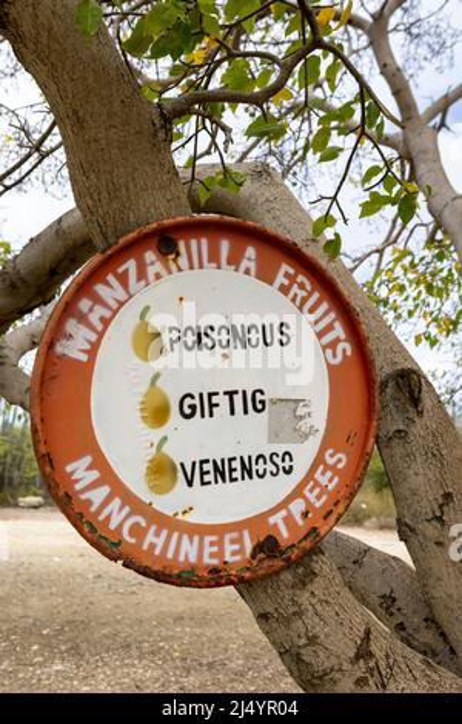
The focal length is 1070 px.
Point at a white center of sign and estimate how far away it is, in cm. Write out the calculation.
Location: (211, 396)
Opposite edges: (202, 270), (220, 522)
Apparent size = √((220 - 202)² + (522 - 270)²) = 253 px
Physical size ≈ 40.0 cm
Depth = focal length × physical size / apparent size = 1070 × 40.0 / 253 = 169.2 cm
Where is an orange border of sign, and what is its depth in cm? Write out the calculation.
Location: (80, 436)
Opposite edges: (37, 455), (373, 378)
Apparent size = √((373 - 37)² + (455 - 378)²) = 345 px
Physical size ≈ 54.0 cm
Depth = focal length × physical size / apparent size = 1070 × 54.0 / 345 = 167.5 cm
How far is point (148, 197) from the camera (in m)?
1.83
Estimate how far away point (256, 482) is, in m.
1.70
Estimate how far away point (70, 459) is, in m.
1.64
